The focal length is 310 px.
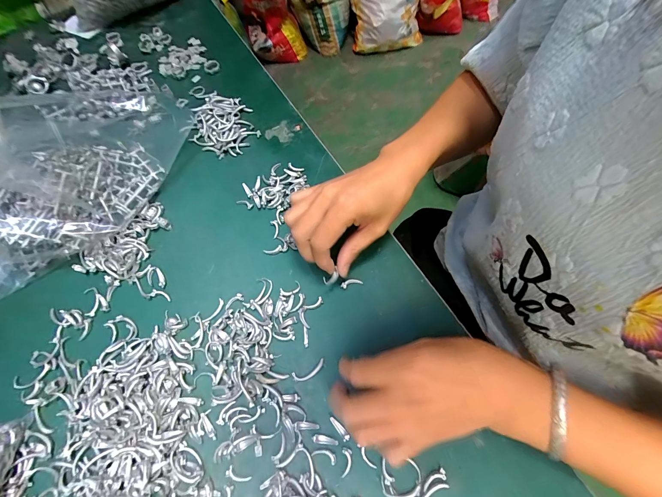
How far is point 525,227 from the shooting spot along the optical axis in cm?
21.4

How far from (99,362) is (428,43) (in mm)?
1954

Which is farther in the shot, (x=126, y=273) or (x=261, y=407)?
(x=126, y=273)

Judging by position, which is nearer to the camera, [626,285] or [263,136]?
[626,285]

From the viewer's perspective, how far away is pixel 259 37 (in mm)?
1519

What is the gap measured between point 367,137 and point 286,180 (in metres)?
0.981

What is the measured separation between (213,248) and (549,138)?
0.983 feet

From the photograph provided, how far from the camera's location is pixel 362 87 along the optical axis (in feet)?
4.804

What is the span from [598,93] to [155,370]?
36.9 cm

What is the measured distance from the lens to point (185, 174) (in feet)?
1.198

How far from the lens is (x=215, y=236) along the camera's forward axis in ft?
1.090

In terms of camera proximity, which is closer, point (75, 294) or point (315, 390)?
point (315, 390)

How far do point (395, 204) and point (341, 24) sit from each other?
5.715 feet

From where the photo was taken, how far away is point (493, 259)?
26.4 cm

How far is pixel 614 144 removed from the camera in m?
0.166

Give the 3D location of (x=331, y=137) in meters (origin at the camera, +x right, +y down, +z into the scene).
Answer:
(0.003, -0.447, 1.252)

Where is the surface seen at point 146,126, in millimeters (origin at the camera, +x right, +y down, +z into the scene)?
(-235, -155, 394)

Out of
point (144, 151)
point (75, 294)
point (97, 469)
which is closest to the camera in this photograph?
point (97, 469)

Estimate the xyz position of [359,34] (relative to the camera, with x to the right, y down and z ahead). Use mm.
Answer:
(146, -1111, 1606)

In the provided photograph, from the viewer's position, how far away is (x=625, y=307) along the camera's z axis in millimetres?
172

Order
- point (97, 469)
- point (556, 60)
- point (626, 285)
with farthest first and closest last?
point (97, 469)
point (556, 60)
point (626, 285)

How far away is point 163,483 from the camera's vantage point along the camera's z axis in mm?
238

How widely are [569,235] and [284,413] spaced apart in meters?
0.240
